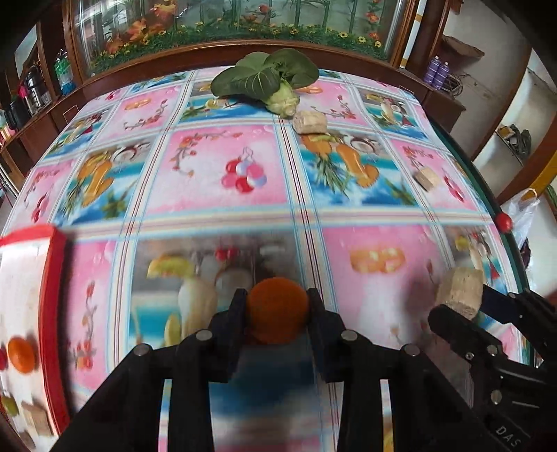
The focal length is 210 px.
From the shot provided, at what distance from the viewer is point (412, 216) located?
178 millimetres

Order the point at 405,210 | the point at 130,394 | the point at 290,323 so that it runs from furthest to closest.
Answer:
the point at 405,210
the point at 290,323
the point at 130,394

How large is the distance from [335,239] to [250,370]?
11.0cm

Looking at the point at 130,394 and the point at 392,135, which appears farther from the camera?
the point at 392,135

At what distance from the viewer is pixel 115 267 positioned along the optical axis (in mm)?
129

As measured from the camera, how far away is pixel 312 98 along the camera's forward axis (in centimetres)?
27.6

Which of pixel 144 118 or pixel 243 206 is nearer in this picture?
pixel 243 206

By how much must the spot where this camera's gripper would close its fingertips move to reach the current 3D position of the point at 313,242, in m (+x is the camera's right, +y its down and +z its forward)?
(0.028, -0.033, 0.023)

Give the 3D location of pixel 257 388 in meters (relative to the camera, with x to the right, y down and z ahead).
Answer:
(-0.011, 0.088, 0.104)

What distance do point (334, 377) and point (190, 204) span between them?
0.155m

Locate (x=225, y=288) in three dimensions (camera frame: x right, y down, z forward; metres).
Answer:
(-0.032, 0.031, 0.132)

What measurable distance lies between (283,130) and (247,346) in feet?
0.719

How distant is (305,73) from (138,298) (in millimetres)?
314

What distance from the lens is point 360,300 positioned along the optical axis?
0.135 meters

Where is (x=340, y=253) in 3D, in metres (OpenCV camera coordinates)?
(0.047, 0.010, 0.151)

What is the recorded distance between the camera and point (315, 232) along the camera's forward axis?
6.23 inches

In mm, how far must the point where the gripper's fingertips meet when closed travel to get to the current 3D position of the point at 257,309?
34

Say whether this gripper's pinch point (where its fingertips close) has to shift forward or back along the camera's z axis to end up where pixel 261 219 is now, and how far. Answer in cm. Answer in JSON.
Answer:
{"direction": "forward", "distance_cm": 2.9}

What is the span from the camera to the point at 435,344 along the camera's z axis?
4.72 inches

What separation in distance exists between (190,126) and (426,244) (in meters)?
0.287

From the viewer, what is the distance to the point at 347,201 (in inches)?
6.94

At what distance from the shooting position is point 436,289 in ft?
0.469

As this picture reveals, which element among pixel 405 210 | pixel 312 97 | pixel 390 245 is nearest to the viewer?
pixel 390 245

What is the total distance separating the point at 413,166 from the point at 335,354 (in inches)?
10.19

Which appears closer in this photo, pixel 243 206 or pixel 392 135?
pixel 243 206

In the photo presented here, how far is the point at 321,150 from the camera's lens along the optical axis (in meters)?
0.210

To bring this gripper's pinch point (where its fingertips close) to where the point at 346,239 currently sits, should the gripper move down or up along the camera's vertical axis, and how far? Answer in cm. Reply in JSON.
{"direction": "up", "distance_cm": 3.5}
